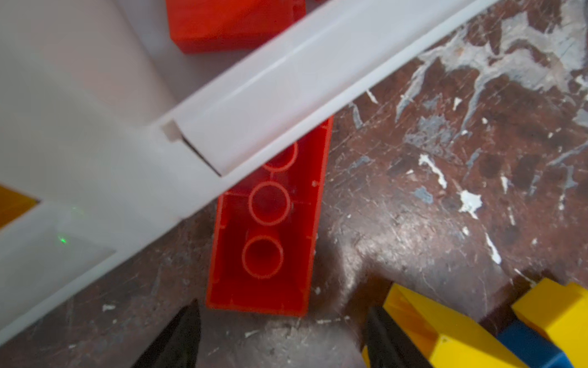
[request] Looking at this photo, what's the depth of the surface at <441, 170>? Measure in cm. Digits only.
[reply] 11.6
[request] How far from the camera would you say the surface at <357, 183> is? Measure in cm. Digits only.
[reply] 11.3
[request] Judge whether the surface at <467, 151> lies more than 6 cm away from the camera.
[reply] Yes
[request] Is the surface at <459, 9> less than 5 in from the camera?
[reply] Yes
